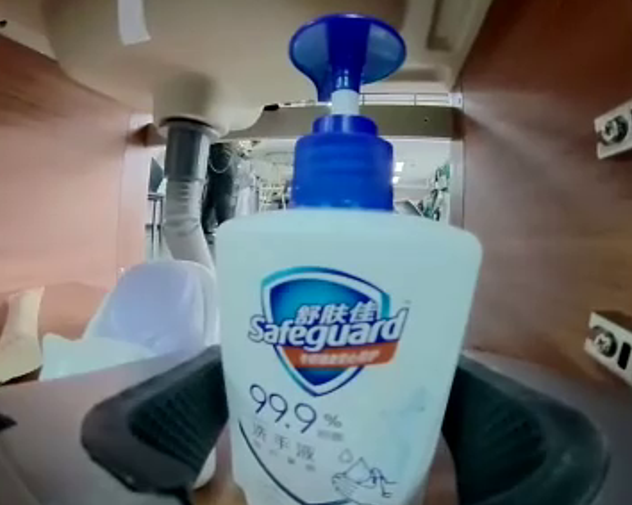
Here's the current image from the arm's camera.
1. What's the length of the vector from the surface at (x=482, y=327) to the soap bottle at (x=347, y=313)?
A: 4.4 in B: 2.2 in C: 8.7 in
C
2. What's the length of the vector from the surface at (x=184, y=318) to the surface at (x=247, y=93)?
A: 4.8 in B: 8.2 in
B
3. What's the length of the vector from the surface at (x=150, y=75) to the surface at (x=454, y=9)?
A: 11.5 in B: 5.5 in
A
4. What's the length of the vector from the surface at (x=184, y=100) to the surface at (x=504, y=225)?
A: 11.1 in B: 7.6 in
A
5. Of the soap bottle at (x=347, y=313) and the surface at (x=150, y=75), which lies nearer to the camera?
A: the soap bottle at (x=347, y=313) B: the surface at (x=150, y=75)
A
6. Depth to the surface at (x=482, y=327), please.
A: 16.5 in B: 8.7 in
B
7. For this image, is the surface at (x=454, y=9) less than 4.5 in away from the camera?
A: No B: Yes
A
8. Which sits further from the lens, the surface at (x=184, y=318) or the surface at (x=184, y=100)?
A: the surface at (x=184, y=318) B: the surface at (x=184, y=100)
B
